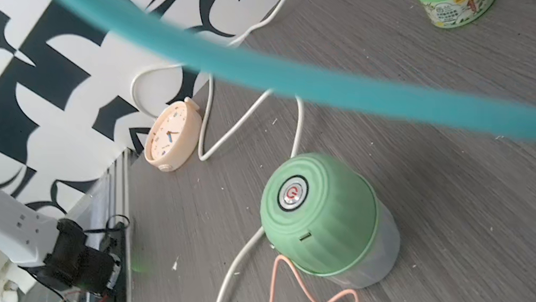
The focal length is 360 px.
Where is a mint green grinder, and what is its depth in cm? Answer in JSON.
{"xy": [328, 223], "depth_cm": 25.6}
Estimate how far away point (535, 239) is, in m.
0.255
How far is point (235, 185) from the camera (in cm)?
51.3
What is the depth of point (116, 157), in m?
0.866
